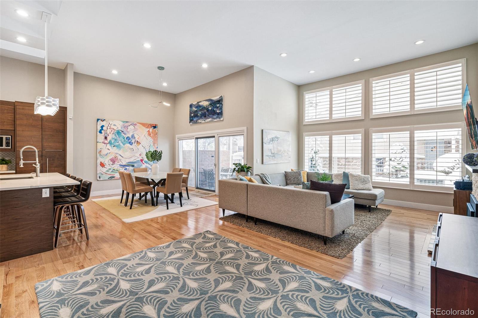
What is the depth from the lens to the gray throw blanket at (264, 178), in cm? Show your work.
Edge pixels: (259, 173), (270, 184)
Real size across the view ≈ 39.4 cm
Apparent size = √((270 - 259)² + (184 - 173)²) = 16 px
Focal length ≈ 220 px
Depth = focal length × real size / apparent size = 220 × 39.4 / 16 = 541.8 cm
